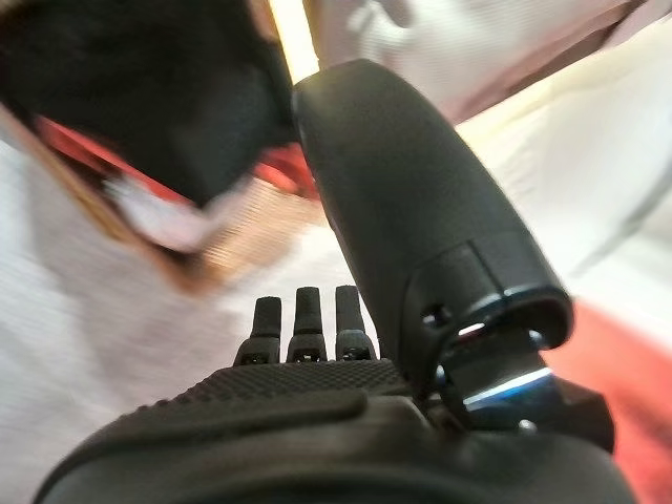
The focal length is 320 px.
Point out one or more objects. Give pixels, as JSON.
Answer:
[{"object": "black clothes", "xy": [135, 95]}]

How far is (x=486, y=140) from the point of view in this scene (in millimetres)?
1134
